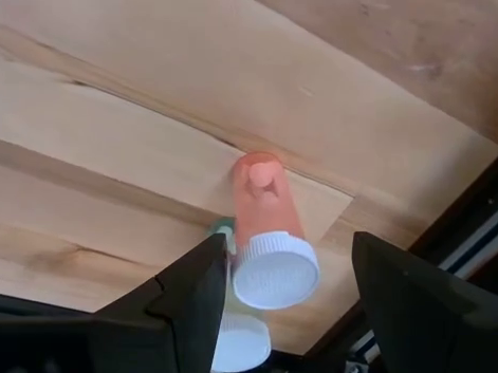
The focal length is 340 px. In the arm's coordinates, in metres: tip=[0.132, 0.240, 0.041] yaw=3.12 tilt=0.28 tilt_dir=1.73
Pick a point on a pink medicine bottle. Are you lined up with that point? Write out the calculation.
Pink medicine bottle: pixel (275, 267)
Where the gripper would land: (296, 244)
Error right in the image ≈ -0.008 m
Error up in the image ≈ 0.000 m
Image right, in the arm's axes = (cos(yaw), sin(yaw)) = (cos(3.12), sin(3.12)) = (-1.000, 0.022)
Image up, in the arm's axes = (-sin(yaw), cos(yaw)) = (-0.022, -1.000)
Move = error right × image right + error up × image up = -0.008 × (-1.000, 0.022) + 0.000 × (-0.022, -1.000) = (0.008, 0.000) m
Target = tip + move = (0.132, 0.240) + (0.008, 0.000) = (0.140, 0.240) m
Length of the move = √(0.008² + 0.000²) = 0.008 m
Lined up (within 0.02 m)? 0.008 < 0.02, so yes
